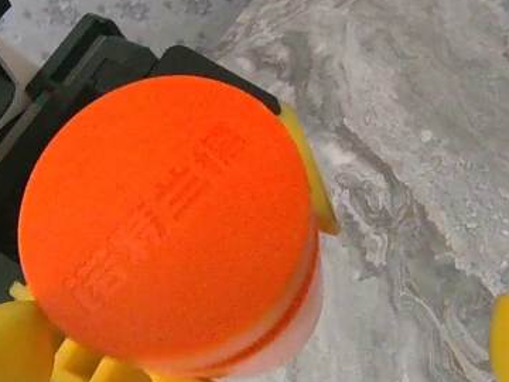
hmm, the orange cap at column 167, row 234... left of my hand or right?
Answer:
left
